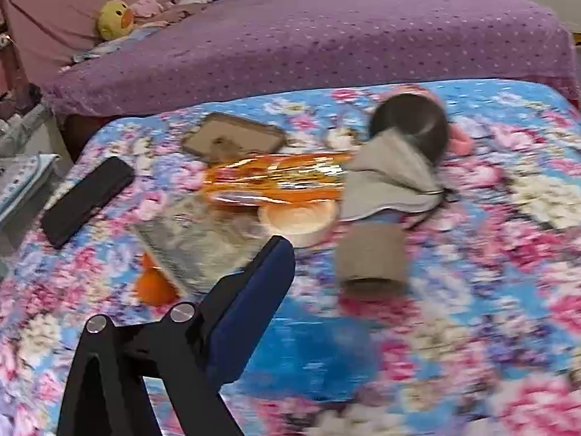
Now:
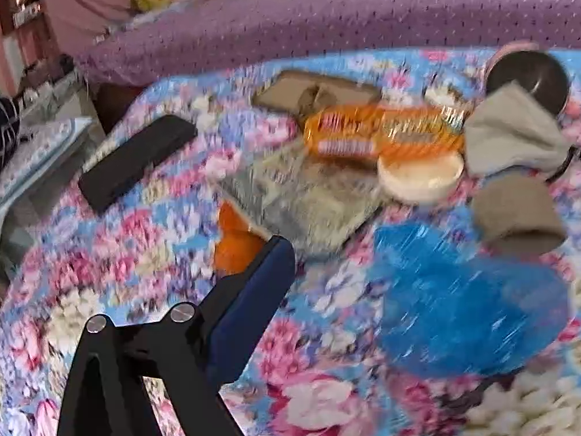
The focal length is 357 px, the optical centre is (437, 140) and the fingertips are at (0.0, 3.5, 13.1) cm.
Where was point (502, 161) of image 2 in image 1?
[372, 207]
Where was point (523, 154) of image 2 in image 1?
[393, 199]
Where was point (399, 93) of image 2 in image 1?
[305, 136]
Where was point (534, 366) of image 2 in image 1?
[366, 399]
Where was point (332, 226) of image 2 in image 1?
[223, 266]
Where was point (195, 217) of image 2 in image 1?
[128, 254]
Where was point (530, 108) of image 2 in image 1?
[404, 154]
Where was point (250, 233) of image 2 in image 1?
[158, 271]
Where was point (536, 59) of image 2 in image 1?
[418, 101]
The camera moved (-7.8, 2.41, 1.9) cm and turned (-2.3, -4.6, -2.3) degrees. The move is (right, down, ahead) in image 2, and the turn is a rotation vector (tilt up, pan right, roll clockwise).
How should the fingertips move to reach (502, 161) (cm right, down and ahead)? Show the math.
Same point in image 1: (372, 207)
Lens distortion: small
Corrected for the turn = (372, 207) rotated by (2.3, 4.6, 2.3) degrees = (399, 190)
Shift in x = 399 − 502 = -103 px
Pixels from centre = 399 − 437 = -38 px
Depth = (focal length × move right − pixels from centre × move ahead) ÷ shift = (357 × (-7.8) − (-38) × 1.9) ÷ (-103) = (-2784.6 − (-72.2)) ÷ (-103) = -2712.4 ÷ (-103) = 26.3 cm
Right of the camera = (x − centre x) × depth ÷ focal length = (502 − 437) × 26.3 ÷ 357 = 4.8 cm
Down from the camera = (y − centre y) × depth ÷ focal length = (161 − 140) × 26.3 ÷ 357 = 1.5 cm
Offset = (right, down, depth) − fingertips = (4.8, 1.5, 26.3) − (0.0, 3.5, 13.1) = (4.8, -2.0, 13.2) cm
Would closing now pinch that exact spot? no
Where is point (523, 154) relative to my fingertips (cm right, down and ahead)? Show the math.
Same point in image 1: (393, 199)
Lens distortion: small
Corrected for the turn = (393, 199) rotated by (2.3, 4.6, 2.3) degrees = (420, 183)
Shift in x = 420 − 523 = -103 px
Pixels from centre = 420 − 437 = -17 px
Depth = (focal length × move right − pixels from centre × move ahead) ÷ shift = (357 × (-7.8) − (-17) × 1.9) ÷ (-103) = (-2784.6 − (-32.3)) ÷ (-103) = -2752.3 ÷ (-103) = 26.7 cm
Right of the camera ≈ 6.6 cm
Down from the camera ≈ 1.1 cm
Offset = (right, down, depth) − fingertips = (6.6, 1.1, 26.7) − (0.0, 3.5, 13.1) = (6.6, -2.4, 13.6) cm
Would closing now pinch that exact spot? no
